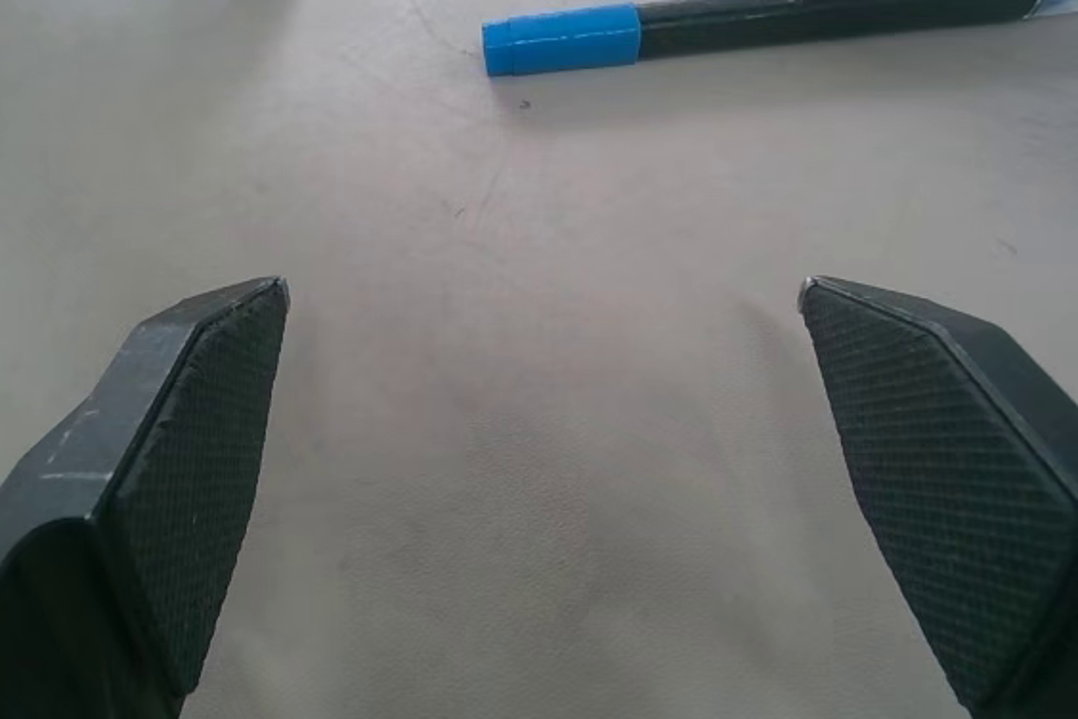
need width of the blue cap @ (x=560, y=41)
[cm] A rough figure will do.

about 1 cm

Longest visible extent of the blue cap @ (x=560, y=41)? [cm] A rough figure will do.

about 3 cm

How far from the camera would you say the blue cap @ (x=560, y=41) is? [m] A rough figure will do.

about 0.15 m

